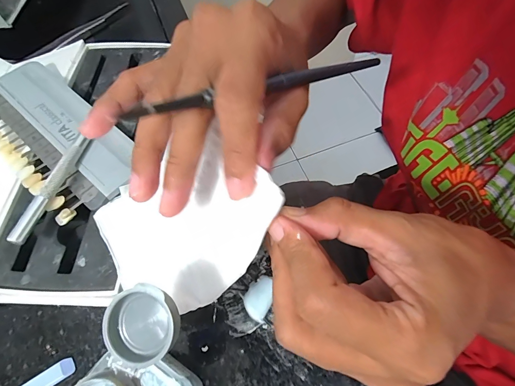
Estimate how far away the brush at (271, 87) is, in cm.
16.4
